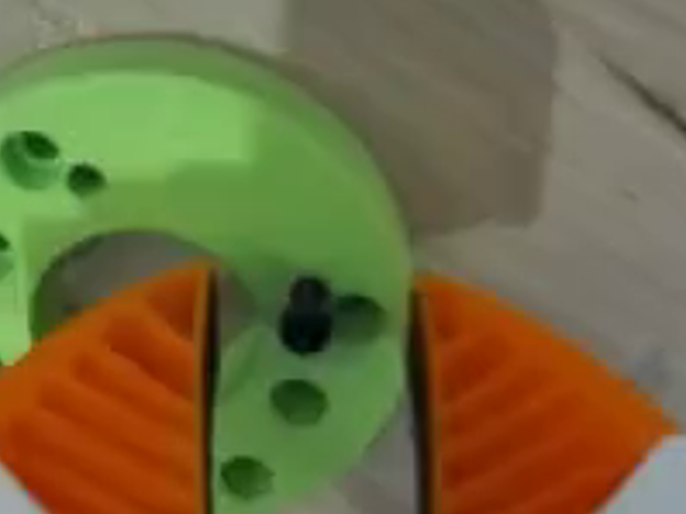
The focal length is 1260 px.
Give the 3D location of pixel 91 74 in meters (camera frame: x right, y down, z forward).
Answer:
(-0.037, -0.027, 0.185)

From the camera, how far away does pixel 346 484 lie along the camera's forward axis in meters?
0.245

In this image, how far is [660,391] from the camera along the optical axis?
0.764 feet

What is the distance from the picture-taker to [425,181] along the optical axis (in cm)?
21.2

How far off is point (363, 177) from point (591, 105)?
4.0 cm

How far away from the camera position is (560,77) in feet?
0.665

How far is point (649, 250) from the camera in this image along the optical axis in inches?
8.59

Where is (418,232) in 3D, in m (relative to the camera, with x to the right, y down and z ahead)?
(0.013, -0.004, 0.216)

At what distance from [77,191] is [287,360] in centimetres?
4.8

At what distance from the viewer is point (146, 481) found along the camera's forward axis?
13.6cm

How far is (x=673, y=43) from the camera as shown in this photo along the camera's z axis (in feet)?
0.655

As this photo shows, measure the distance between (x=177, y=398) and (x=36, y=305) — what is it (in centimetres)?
6.6

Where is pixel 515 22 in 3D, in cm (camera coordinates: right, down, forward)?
(2.7, -3.7, 19.8)

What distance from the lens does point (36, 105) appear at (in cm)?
18.5

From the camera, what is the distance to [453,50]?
20.1 centimetres
